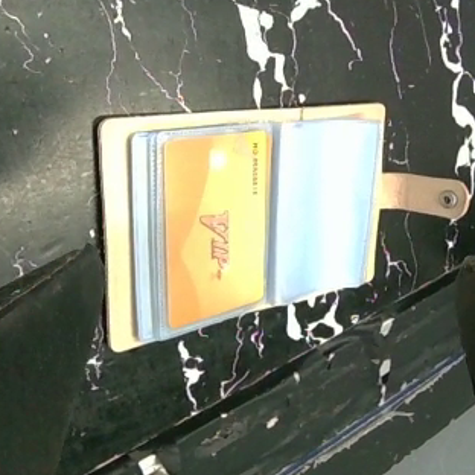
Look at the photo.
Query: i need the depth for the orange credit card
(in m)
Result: 0.266 m.
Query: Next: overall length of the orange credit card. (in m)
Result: 0.086 m.
